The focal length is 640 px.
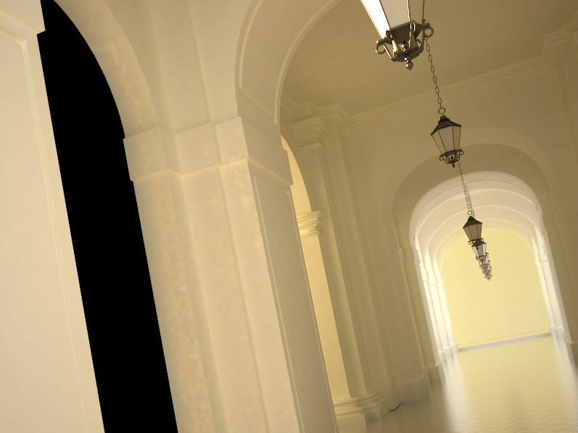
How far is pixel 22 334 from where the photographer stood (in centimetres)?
280

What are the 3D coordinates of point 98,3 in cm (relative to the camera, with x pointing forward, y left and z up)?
(607, 175, 192)

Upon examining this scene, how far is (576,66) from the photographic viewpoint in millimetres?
12902

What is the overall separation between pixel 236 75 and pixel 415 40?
106 inches

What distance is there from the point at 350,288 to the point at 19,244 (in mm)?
10777

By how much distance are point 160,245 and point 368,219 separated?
9024 millimetres

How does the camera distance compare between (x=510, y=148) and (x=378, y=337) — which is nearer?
(x=378, y=337)

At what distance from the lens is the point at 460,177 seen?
62.3 ft

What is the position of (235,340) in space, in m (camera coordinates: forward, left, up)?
(6.19, 0.53, -1.23)

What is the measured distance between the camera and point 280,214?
716cm

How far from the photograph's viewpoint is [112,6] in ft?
20.3

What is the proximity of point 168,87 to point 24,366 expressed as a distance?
4.52m

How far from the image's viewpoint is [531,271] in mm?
38454

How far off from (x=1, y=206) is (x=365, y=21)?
8915mm

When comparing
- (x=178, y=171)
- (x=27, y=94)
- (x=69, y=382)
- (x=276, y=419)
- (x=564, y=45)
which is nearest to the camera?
(x=69, y=382)

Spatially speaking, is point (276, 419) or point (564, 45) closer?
point (276, 419)

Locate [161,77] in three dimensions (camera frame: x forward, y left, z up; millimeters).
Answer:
(6820, 1329, 1429)

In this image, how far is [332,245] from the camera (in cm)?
1308

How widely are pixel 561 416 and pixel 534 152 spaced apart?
24.1 ft

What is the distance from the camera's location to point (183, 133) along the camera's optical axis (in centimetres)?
665

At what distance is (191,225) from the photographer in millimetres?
6514

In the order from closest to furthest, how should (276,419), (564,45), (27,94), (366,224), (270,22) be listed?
(27,94) < (276,419) < (270,22) < (564,45) < (366,224)

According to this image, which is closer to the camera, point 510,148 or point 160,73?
point 160,73
